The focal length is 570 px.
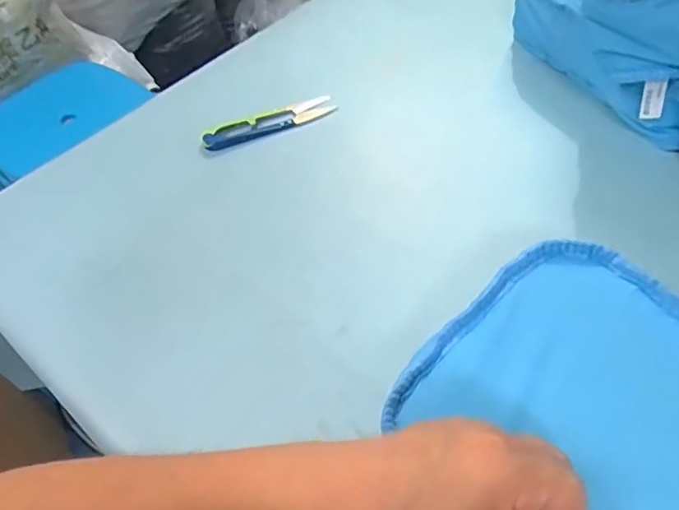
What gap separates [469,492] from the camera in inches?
7.97

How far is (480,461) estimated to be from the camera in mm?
210

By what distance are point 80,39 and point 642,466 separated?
1236 millimetres

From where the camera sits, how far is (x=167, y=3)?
1.386 meters

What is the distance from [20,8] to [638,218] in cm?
108.8

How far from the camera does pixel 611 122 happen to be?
19.19 inches

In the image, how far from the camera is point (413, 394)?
29.5 centimetres

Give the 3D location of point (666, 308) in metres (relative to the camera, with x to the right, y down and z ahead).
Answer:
(0.170, 0.028, 0.296)

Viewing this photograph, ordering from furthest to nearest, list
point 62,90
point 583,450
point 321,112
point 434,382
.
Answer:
point 62,90
point 321,112
point 434,382
point 583,450

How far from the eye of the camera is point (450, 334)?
307 mm

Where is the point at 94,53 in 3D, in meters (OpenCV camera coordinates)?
(-0.520, -0.427, 1.203)

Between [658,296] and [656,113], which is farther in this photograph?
[656,113]

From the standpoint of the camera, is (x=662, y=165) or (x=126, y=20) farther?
(x=126, y=20)

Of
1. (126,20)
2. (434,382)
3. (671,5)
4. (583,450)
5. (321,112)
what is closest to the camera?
(583,450)

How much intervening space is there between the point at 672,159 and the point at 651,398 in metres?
0.271

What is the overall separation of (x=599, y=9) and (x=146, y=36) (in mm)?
1219

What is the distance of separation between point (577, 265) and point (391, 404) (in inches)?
5.09

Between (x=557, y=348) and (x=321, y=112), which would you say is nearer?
(x=557, y=348)

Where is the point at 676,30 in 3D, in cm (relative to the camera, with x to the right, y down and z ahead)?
(22.5, -15.0, 38.0)

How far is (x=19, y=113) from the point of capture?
3.341 ft

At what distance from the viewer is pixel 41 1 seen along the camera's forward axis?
104.1 cm

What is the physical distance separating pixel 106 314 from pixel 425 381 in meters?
0.277

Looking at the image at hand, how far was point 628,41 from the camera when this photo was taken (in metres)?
0.400
